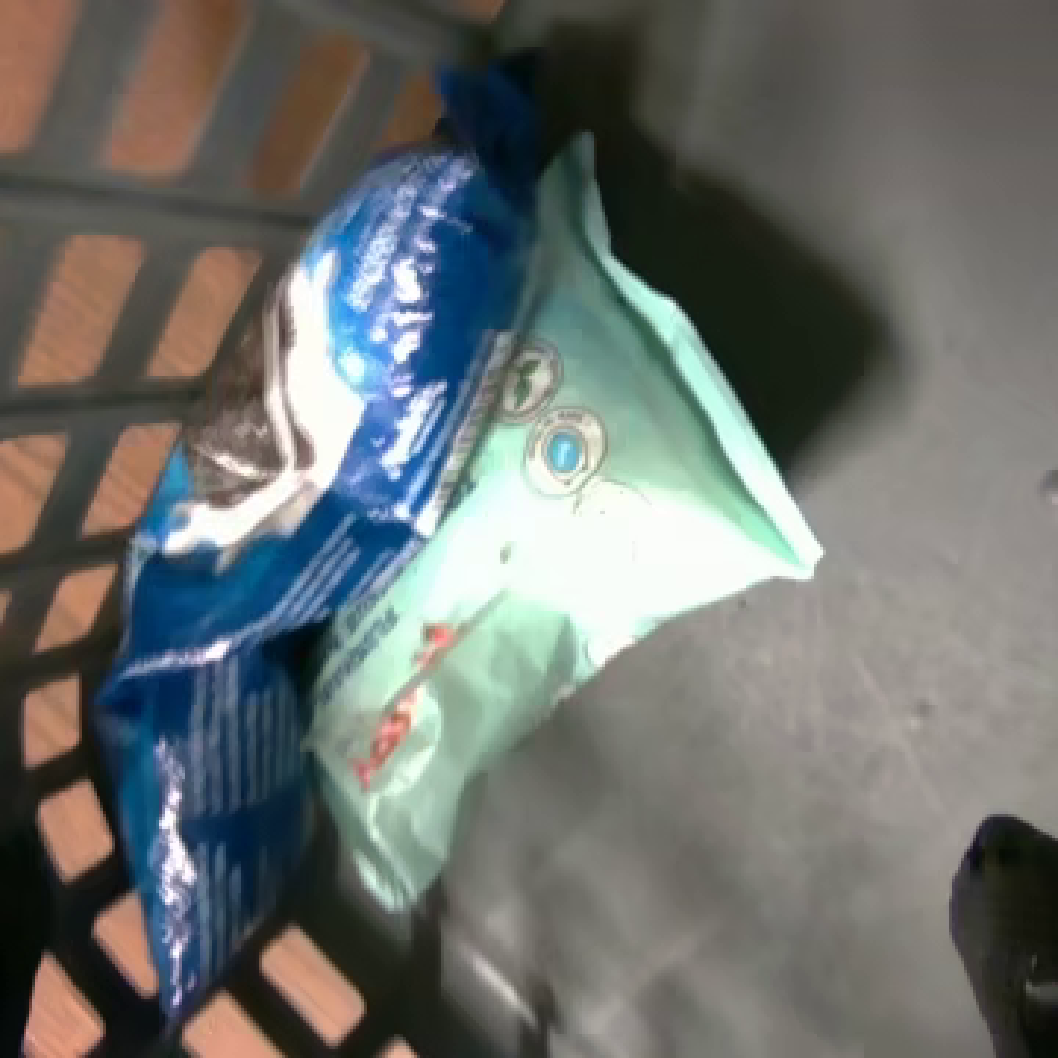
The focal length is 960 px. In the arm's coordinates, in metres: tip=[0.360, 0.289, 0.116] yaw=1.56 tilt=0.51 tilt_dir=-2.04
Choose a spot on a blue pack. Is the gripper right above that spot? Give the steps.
Blue pack: pixel (315, 468)
Going straight down, the gripper lands at: (715, 610)
Offset right in the picture ≈ -0.051 m
Offset up in the picture ≈ 0.029 m
Picture right, in the arm's axes = (cos(yaw), sin(yaw)) = (cos(1.56), sin(1.56)) = (0.011, 1.000)
Picture up, in the arm's axes = (-sin(yaw), cos(yaw)) = (-1.000, 0.011)
Move = offset right × picture right + offset up × picture up = -0.051 × (0.011, 1.000) + 0.029 × (-1.000, 0.011) = (-0.030, -0.051) m
Target = tip + move = (0.360, 0.289) + (-0.030, -0.051) = (0.330, 0.238) m
Length of the move = √((-0.030)² + (-0.051)²) = 0.059 m
Lined up (within 0.02 m)? 0.059 ≥ 0.02, so no
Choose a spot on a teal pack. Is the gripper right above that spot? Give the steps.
Teal pack: pixel (621, 518)
Going straight down, the gripper lands at: (715, 610)
Offset right in the picture ≈ -0.006 m
Offset up in the picture ≈ 0.024 m
Picture right, in the arm's axes = (cos(yaw), sin(yaw)) = (cos(1.56), sin(1.56)) = (0.011, 1.000)
Picture up, in the arm's axes = (-sin(yaw), cos(yaw)) = (-1.000, 0.011)
Move = offset right × picture right + offset up × picture up = -0.006 × (0.011, 1.000) + 0.024 × (-1.000, 0.011) = (-0.024, -0.006) m
Target = tip + move = (0.360, 0.289) + (-0.024, -0.006) = (0.336, 0.283) m
Length of the move = √((-0.024)² + (-0.006)²) = 0.025 m
Lined up (within 0.02 m)? 0.025 ≥ 0.02, so no
